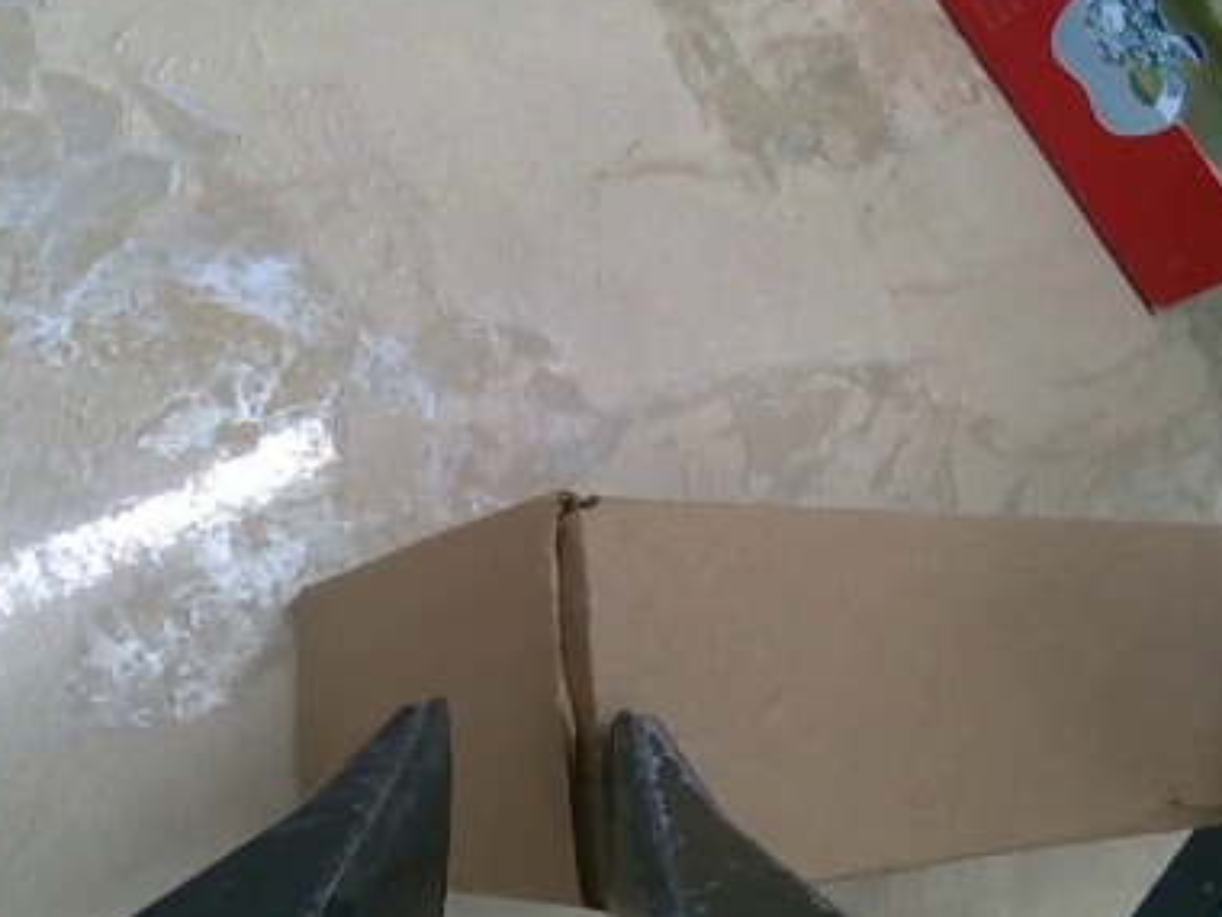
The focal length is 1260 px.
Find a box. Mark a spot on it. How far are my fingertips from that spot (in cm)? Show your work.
Where the fingertips would meet: at (526, 739), depth ≈ 14.8 cm
Box: at (892, 690), depth ≈ 17.6 cm
Forward = object depth - fingertip depth = 17.6 - 14.8 = 2.8 cm
Right of the fingertips ≈ 5.0 cm
Down from the fingertips ≈ -0.2 cm
Straight-line distance = sqrt(forward^2 + right^2 + down^2) = sqrt(2.8^2 + 5.0^2 + (-0.2)^2) = 5.7 cm
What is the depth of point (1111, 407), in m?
0.39
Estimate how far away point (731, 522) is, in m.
0.17
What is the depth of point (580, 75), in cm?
30.5
